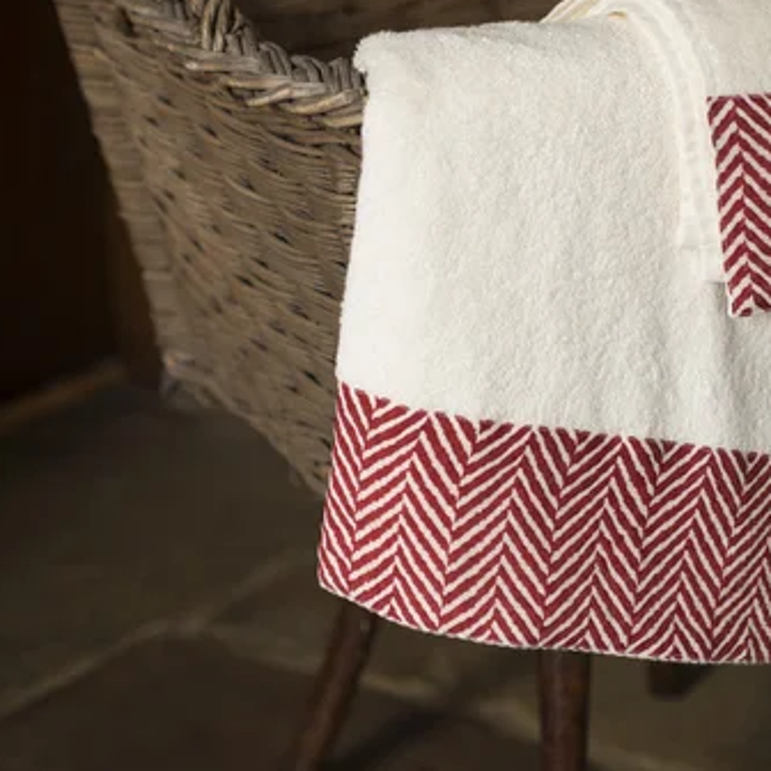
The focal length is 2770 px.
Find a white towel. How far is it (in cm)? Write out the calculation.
Location: (574, 370)
Endpoints: (444, 33), (691, 659)
Apparent span = sqrt((691 - 444)^2 + (659 - 33)^2) = 673 px
Real span ≈ 42.3 cm
Distance from the camera = focal length * real span / apparent span = 2770 * 42.3 / 673 = 174.1 cm
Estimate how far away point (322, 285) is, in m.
1.893
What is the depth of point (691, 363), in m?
1.766
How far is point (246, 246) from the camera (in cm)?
196.0
